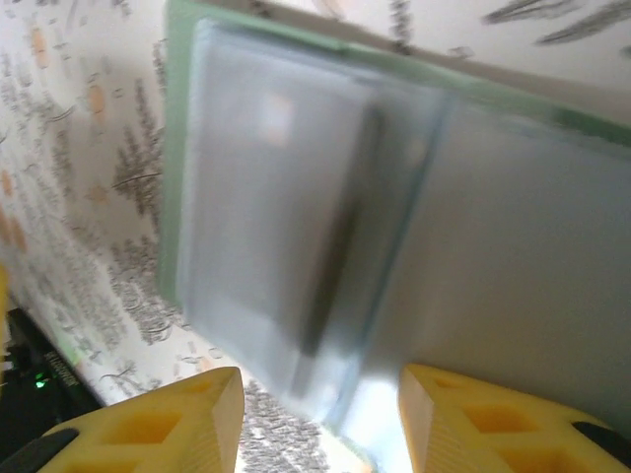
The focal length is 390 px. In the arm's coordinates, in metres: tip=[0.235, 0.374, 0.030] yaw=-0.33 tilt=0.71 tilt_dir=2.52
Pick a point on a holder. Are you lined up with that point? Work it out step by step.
Holder: at (276, 197)
Where the gripper would land if lowered straight down: (356, 356)
Error right in the image ≈ -0.023 m
Error up in the image ≈ 0.043 m
Image right, in the arm's axes = (cos(yaw), sin(yaw)) = (cos(-0.33), sin(-0.33)) = (0.946, -0.324)
Image up, in the arm's axes = (-sin(yaw), cos(yaw)) = (0.324, 0.946)
Move = error right × image right + error up × image up = -0.023 × (0.946, -0.324) + 0.043 × (0.324, 0.946) = (-0.008, 0.048) m
Goal = tip + move = (0.235, 0.374) + (-0.008, 0.048) = (0.227, 0.422) m
Length of the move = √((-0.008)² + 0.048²) = 0.049 m
Lined up (within 0.02 m)? 0.049 ≥ 0.02, so no
